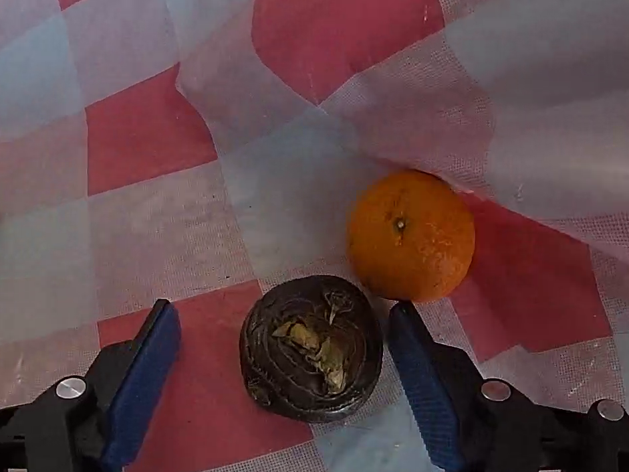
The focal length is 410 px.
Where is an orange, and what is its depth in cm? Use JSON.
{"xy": [409, 225], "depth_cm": 10.7}
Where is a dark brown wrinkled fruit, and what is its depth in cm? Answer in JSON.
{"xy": [313, 334], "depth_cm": 9.9}
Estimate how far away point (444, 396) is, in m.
0.075
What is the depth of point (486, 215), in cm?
10.9
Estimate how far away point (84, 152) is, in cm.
17.0
